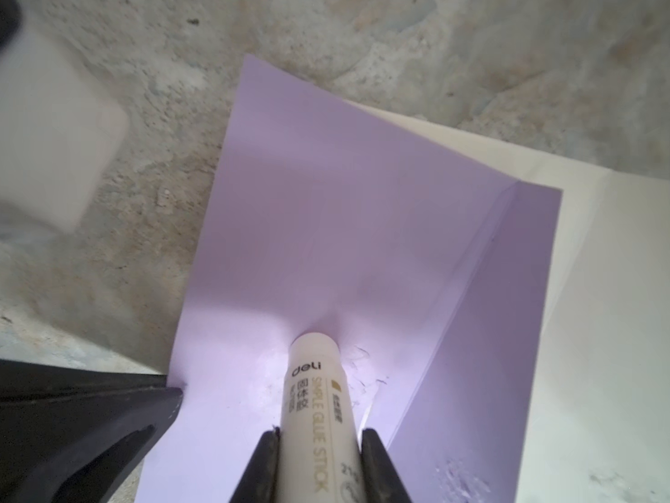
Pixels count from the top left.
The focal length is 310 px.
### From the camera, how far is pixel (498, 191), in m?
0.127 metres

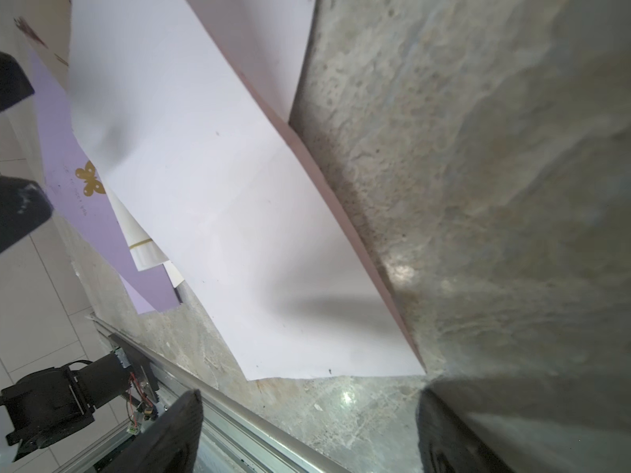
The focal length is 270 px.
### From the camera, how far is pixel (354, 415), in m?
0.120 metres

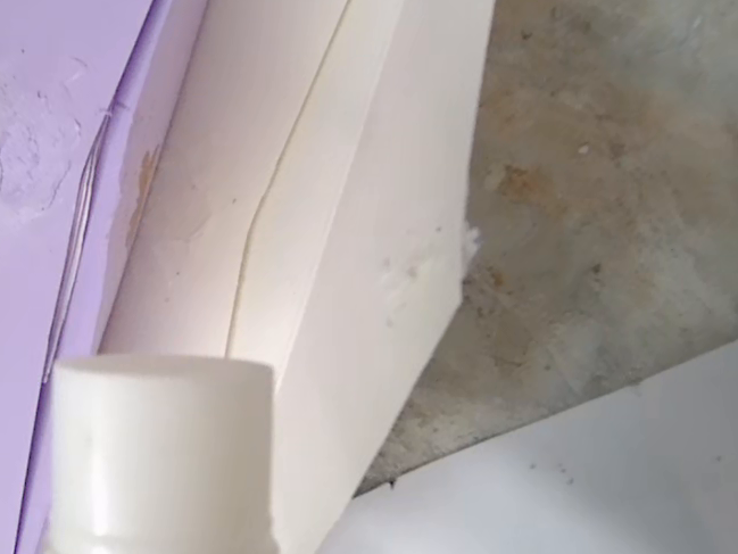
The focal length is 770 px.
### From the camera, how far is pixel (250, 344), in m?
0.186 metres

